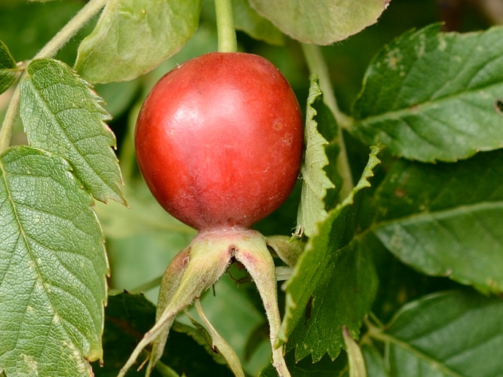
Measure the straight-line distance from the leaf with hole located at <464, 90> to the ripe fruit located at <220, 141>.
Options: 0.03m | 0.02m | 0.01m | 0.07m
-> 0.03m
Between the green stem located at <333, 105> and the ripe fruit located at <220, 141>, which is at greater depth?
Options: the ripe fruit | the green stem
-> the green stem
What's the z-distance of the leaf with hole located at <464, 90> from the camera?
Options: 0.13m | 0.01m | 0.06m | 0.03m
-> 0.13m
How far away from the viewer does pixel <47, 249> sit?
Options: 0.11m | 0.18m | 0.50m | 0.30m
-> 0.11m
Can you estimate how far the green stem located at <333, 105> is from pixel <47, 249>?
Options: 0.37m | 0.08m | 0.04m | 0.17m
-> 0.04m
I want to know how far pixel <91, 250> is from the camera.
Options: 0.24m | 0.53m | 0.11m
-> 0.11m
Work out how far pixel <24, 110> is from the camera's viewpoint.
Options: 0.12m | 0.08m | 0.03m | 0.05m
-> 0.12m
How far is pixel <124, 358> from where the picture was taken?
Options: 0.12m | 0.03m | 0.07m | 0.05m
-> 0.12m
